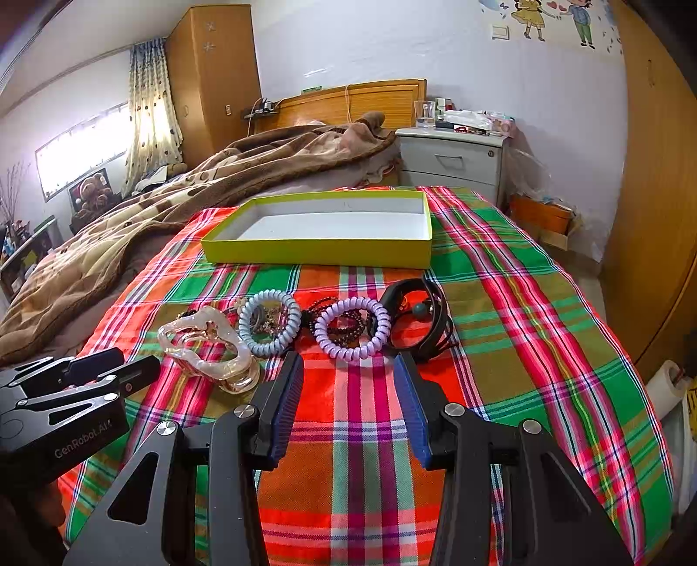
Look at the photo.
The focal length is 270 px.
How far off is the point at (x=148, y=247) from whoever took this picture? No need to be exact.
19 in
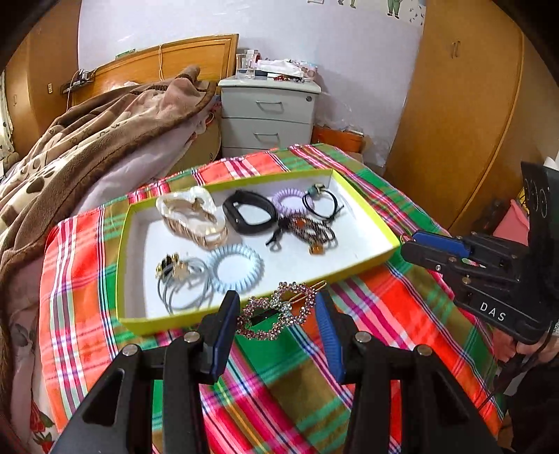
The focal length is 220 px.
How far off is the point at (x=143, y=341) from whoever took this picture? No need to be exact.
6 in
